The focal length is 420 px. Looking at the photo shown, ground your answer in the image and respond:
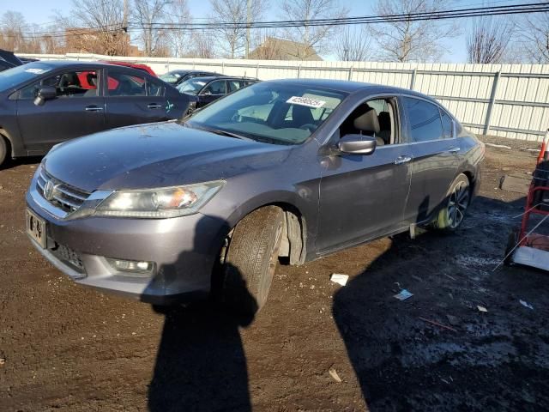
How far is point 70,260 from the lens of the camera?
8.27ft

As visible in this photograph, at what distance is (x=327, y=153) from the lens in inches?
122

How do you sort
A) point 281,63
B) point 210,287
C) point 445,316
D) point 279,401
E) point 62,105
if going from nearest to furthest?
1. point 279,401
2. point 210,287
3. point 445,316
4. point 62,105
5. point 281,63

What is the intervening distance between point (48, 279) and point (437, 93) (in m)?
15.8

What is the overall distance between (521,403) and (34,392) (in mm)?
2563

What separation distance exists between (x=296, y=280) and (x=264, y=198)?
114 cm

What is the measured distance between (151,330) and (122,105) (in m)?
4.79

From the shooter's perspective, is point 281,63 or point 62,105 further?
point 281,63

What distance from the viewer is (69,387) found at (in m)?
2.16

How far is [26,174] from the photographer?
590 cm

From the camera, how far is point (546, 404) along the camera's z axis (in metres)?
2.33

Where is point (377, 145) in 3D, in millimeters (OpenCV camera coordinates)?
(883, -517, 3607)

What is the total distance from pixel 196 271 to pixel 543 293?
3120mm

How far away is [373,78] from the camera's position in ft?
57.3

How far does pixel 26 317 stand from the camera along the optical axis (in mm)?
2695

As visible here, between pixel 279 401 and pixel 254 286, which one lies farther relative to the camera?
pixel 254 286

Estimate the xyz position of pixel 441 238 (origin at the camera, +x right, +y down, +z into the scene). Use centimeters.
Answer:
(196, 38, 495)

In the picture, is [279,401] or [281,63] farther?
[281,63]

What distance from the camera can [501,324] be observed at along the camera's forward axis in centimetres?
317

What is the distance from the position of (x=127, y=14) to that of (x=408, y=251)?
134 ft

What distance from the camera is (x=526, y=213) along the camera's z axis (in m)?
4.00

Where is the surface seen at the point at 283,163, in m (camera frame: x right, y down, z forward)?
(0.06, -0.28, 2.82)

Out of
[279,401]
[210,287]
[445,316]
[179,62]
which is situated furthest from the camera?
[179,62]
